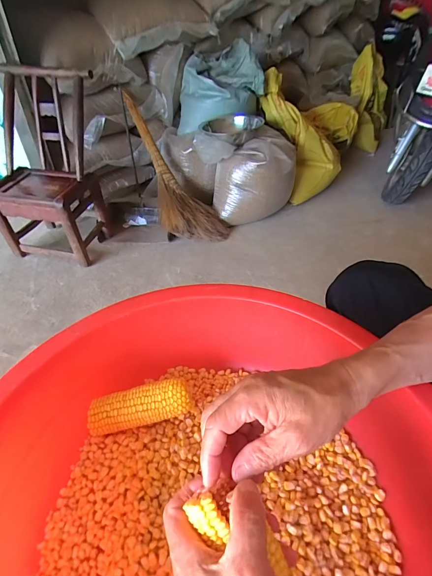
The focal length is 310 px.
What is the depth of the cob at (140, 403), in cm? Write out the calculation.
Edge pixels: (87, 421), (189, 392)
True span ≈ 14.6 cm
Apparent span = sqrt((189 - 87)^2 + (421 - 392)^2) = 106 px
Depth = focal length * true span / apparent span = 310 * 14.6 / 106 = 42.7 cm
